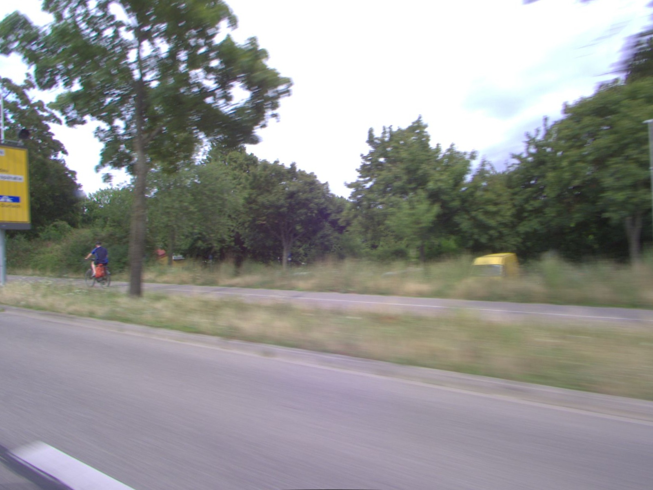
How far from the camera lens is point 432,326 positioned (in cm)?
687

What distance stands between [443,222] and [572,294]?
1841cm

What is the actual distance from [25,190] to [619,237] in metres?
30.6

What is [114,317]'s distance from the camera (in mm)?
8860

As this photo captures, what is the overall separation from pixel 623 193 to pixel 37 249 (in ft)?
114

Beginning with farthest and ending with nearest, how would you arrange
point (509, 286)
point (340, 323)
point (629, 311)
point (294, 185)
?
point (294, 185) > point (509, 286) > point (629, 311) > point (340, 323)

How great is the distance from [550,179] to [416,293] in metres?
16.2

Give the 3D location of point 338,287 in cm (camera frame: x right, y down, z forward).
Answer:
(42, 136, 1342)

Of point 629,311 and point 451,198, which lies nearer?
point 629,311

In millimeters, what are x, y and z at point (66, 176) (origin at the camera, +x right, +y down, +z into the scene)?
(-12359, -3128, 19210)

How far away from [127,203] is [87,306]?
1579 cm

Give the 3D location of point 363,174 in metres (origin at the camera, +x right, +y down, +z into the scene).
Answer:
(2.68, -4.81, 28.49)

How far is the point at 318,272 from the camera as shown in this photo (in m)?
14.8

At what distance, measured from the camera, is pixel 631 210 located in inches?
732

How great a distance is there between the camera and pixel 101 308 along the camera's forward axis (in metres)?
9.50

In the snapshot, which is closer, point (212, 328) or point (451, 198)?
point (212, 328)

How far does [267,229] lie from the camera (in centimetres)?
3713

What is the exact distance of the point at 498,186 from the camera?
26193 millimetres

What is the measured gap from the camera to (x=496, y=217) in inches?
1011

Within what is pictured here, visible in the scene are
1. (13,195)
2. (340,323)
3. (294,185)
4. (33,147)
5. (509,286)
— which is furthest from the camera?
(294,185)

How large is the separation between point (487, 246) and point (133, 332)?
76.6 feet

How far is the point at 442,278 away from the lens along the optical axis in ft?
40.8

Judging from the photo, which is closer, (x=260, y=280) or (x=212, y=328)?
(x=212, y=328)
